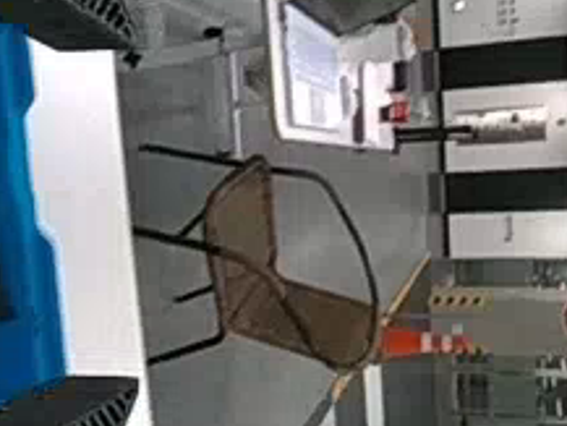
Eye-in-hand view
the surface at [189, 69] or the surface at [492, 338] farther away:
The surface at [492, 338]
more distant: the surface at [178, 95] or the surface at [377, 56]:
The surface at [178, 95]
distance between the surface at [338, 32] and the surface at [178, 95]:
0.86 m
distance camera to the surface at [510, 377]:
6.84 m
